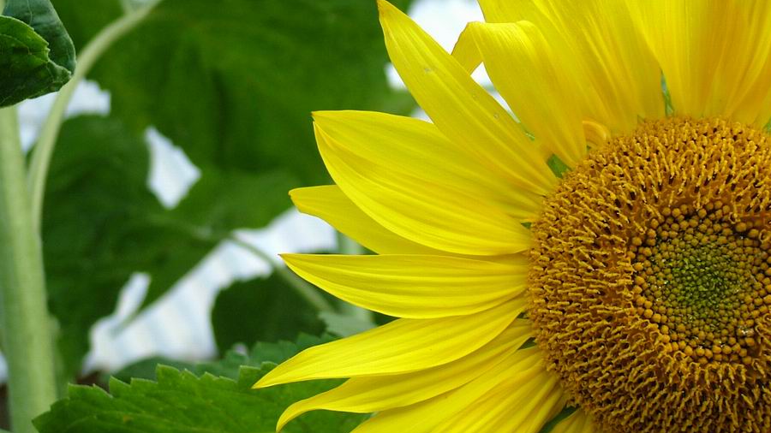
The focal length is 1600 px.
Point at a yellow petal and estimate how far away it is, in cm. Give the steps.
Pixel: (396, 346)
Edge pixels: (254, 386), (516, 315)
Size in the image = √((516 - 254)² + (386 - 315)²) = 271 px
Actual size ≈ 8.2 cm
Depth = focal length × actual size / size in the image = 1600 × 8.2 / 271 = 48.4 cm
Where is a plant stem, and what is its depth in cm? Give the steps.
Pixel: (64, 100)
Edge pixels: (31, 214), (150, 3)
Size in the image = √((150 - 31)² + (214 - 3)²) = 242 px
Actual size ≈ 10.3 cm
Depth = focal length × actual size / size in the image = 1600 × 10.3 / 242 = 68.1 cm
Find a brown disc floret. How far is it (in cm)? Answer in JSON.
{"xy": [694, 286], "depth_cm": 49.1}
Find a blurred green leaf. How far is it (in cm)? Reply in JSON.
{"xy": [182, 420], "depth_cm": 51.5}
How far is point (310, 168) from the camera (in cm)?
86.2
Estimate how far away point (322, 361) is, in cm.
47.1
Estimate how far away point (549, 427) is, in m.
0.503
